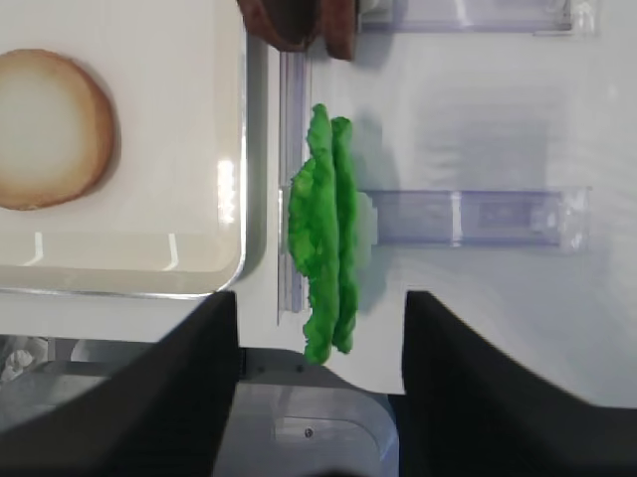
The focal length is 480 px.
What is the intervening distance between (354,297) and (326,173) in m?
0.057

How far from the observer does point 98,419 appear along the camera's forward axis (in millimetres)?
66

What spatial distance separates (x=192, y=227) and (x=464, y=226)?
0.168 meters

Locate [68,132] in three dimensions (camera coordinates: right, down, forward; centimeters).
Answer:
(-14.9, -5.3, 28.7)

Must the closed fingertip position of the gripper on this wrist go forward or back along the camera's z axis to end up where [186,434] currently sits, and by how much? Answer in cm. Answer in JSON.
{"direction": "back", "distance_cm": 4.1}

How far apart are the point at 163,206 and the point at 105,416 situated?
25.3cm

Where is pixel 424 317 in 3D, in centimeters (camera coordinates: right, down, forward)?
(2.2, 2.0, 10.2)

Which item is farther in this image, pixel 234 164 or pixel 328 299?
pixel 234 164

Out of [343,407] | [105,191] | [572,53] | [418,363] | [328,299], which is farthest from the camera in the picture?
[343,407]

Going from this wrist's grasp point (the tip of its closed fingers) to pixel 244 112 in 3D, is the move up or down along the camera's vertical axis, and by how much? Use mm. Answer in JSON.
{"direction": "up", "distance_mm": 88}

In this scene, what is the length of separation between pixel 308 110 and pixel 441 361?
227 millimetres

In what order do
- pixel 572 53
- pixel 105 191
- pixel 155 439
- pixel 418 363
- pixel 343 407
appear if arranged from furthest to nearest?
pixel 343 407 → pixel 105 191 → pixel 572 53 → pixel 418 363 → pixel 155 439

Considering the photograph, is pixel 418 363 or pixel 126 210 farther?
pixel 126 210

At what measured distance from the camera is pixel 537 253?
29.4cm

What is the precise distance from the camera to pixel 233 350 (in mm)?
116

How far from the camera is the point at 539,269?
295 millimetres

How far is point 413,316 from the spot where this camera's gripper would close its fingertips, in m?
0.025

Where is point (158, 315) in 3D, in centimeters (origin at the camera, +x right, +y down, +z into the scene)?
(-10.6, 6.0, 31.8)

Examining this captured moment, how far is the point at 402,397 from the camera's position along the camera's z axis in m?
0.314

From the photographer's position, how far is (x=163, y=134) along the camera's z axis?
0.302 metres

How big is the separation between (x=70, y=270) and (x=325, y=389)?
1.181 feet

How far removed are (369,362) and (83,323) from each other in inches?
7.44

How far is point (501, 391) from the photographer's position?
7.4 cm

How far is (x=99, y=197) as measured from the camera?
1.015 feet

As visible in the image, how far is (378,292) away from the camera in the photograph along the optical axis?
30.4 cm

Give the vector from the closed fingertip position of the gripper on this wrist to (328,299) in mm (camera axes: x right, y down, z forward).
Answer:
(3, 4, 63)
